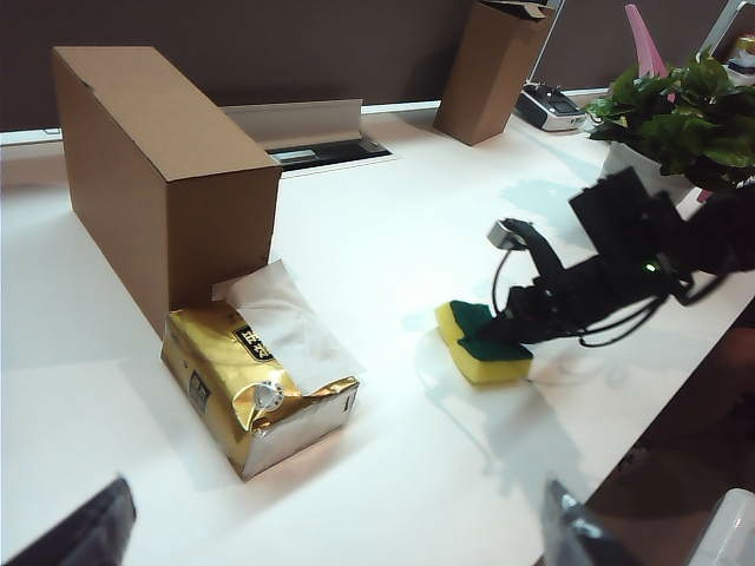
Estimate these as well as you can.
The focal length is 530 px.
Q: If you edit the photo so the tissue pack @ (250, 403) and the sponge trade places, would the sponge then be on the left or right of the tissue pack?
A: left
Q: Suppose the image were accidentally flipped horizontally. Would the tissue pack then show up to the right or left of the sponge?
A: right
